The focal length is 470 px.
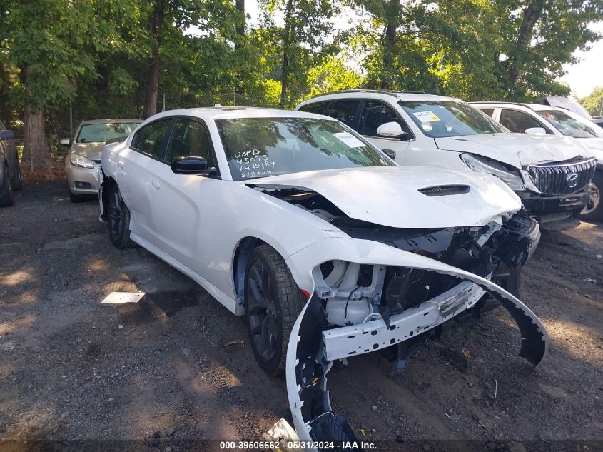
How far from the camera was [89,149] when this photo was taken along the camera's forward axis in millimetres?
8586

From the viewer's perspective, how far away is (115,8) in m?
9.68

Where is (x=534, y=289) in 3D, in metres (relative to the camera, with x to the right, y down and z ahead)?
(2.32, 0.63, 4.67)

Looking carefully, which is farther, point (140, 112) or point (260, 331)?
point (140, 112)

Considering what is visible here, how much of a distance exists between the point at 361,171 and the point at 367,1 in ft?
36.3

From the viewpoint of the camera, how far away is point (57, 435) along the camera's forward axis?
253 centimetres

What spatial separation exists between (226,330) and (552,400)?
2306 millimetres

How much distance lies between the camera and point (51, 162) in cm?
1235

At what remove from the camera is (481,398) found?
290cm

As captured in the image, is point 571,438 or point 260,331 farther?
point 260,331

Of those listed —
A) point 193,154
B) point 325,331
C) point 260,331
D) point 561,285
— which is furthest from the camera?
point 561,285

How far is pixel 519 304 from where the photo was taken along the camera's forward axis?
2.56 metres

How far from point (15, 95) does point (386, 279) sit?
1060cm

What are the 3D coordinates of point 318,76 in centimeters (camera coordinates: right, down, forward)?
(57, -497, 1556)

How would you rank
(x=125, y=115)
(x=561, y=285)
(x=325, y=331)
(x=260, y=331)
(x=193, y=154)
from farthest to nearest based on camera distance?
(x=125, y=115) > (x=561, y=285) > (x=193, y=154) > (x=260, y=331) > (x=325, y=331)

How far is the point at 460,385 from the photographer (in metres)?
3.01

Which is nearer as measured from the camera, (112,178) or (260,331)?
(260,331)

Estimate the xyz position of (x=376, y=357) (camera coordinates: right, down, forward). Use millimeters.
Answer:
(533, 934, 3336)

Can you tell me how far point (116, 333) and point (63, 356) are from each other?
431mm

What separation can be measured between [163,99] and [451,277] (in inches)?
539

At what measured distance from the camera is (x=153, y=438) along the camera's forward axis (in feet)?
8.21

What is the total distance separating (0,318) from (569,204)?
243 inches

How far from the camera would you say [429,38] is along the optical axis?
537 inches
